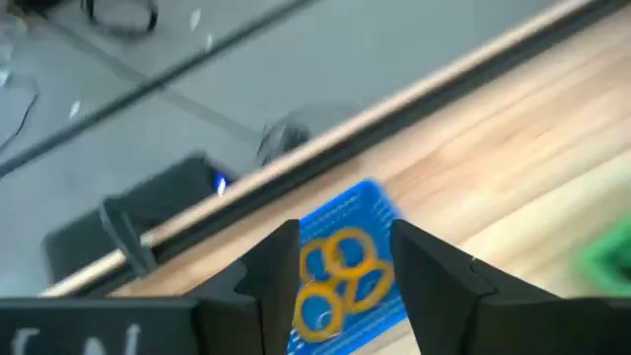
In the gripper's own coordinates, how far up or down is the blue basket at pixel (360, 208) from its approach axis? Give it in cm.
down: 7.1 cm

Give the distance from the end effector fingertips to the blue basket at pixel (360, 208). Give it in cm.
approx. 19.2 cm

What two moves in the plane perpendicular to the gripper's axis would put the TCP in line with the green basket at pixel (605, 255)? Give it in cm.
right: 23.6 cm, down: 9.8 cm

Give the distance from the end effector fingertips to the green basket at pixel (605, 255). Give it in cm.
approx. 29.0 cm

